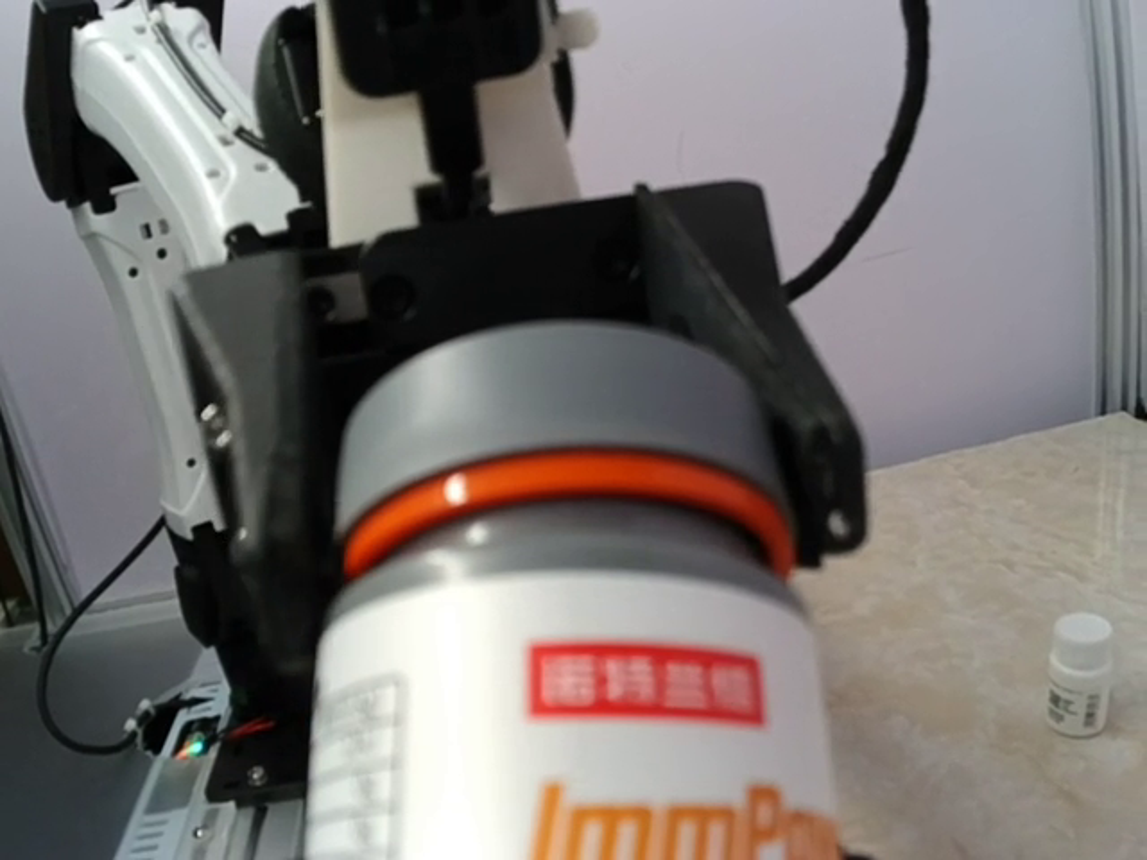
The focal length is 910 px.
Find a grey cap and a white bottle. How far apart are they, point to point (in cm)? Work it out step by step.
Grey cap: pixel (540, 386), depth: about 8.7 cm
White bottle: pixel (1081, 663), depth: about 41.0 cm
Gap in the image plane: about 28.5 cm
Depth gap = 41.0 - 8.7 = 32.3 cm
Straight-line distance = sqrt(gap in the image plane^2 + depth gap^2) = sqrt(28.5^2 + 32.3^2) = 43.1 cm
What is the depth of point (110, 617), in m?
0.749
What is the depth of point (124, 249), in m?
0.439
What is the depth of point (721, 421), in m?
0.091
